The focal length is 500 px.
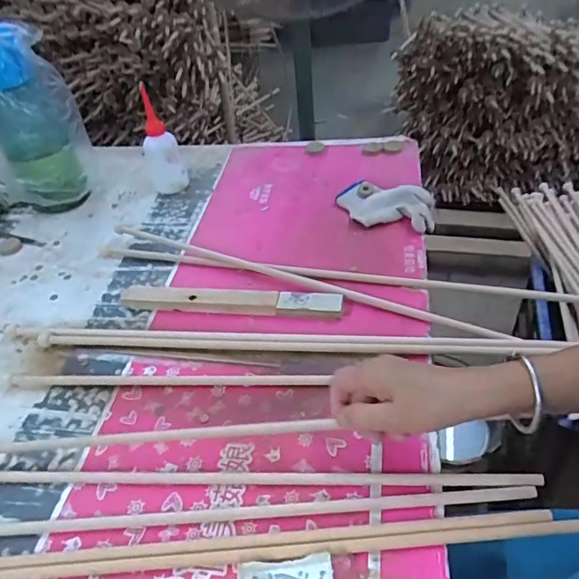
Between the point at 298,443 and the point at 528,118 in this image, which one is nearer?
the point at 298,443

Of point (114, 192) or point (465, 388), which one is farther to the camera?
point (114, 192)

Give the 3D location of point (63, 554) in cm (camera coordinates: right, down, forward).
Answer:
(-19.5, 23.0, 42.5)

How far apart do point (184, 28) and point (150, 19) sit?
0.097 m

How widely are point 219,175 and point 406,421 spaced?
25.02 inches

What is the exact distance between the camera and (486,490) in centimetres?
42.9

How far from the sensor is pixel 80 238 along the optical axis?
2.625 ft

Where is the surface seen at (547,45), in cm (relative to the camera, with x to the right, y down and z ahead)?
(71.0, -67.1, 138.8)

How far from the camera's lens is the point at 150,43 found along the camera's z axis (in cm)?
129.3

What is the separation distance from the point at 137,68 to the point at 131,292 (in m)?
0.875

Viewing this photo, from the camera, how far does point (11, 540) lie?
44.6cm

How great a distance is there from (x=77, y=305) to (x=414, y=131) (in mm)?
1270

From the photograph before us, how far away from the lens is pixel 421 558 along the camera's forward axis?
399mm

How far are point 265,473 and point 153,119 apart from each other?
1.896 ft

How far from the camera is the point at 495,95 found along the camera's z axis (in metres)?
1.483

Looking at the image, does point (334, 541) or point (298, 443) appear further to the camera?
point (298, 443)

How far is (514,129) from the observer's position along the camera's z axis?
152.8cm

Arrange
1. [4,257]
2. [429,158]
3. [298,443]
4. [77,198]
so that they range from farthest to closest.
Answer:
[429,158] → [77,198] → [4,257] → [298,443]

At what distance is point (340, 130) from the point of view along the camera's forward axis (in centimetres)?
264.9

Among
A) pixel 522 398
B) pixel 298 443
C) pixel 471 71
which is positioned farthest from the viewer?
pixel 471 71

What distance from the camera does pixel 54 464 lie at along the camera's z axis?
501 millimetres

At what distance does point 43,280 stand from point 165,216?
213 millimetres

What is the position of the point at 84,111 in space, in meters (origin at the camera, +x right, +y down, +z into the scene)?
(-0.576, -0.499, 1.421)
